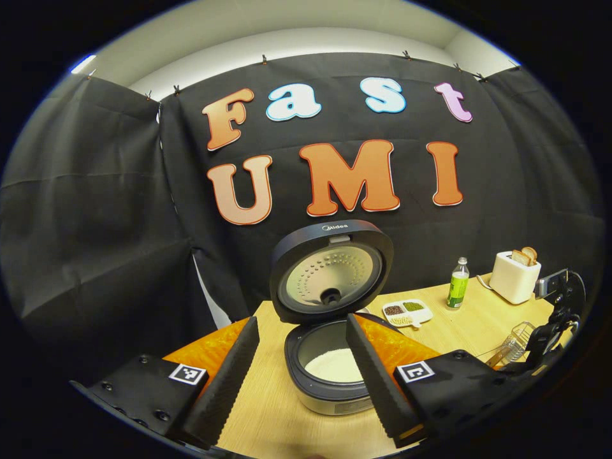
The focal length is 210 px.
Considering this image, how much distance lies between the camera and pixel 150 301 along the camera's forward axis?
1.976ft

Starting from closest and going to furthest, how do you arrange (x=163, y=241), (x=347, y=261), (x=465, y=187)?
(x=347, y=261) < (x=465, y=187) < (x=163, y=241)

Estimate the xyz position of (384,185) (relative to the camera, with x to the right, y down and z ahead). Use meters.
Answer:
(0.295, -0.189, 0.712)

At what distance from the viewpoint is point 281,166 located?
0.774m

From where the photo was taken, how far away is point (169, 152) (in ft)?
2.725

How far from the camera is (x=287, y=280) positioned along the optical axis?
343 mm

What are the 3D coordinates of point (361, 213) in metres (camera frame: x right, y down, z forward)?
(0.209, -0.070, 0.749)

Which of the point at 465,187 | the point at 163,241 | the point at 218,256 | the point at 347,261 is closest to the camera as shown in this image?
the point at 347,261

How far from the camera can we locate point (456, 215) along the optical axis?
678mm

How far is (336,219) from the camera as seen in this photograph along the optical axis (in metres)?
0.772

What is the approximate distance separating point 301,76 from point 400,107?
468 millimetres

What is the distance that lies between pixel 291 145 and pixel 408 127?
0.490 metres

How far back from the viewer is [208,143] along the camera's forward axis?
81.2 cm

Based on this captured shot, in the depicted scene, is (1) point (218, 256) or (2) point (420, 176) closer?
(2) point (420, 176)

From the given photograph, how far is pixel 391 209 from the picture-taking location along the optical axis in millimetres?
724

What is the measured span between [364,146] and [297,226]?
450 mm

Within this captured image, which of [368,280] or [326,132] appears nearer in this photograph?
[368,280]

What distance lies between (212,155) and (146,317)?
86.4 centimetres

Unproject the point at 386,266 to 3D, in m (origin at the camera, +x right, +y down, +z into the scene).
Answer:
(0.152, 0.078, 0.359)

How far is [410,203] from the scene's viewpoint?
27.82 inches

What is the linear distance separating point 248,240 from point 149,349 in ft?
2.390

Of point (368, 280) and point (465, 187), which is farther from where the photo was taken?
point (465, 187)

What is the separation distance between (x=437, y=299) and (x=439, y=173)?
0.559 meters
